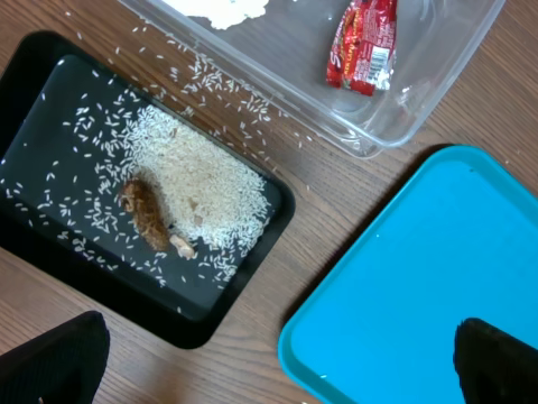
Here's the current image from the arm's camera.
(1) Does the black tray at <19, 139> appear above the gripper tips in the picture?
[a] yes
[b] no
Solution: [a]
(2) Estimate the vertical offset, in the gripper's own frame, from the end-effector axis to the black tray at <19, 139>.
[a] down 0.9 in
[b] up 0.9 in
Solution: [a]
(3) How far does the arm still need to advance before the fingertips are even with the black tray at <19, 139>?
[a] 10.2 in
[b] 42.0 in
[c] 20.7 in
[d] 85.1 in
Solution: [a]
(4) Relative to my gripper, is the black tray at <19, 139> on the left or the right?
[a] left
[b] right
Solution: [a]
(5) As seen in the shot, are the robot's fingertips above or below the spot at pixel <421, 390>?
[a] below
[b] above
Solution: [b]
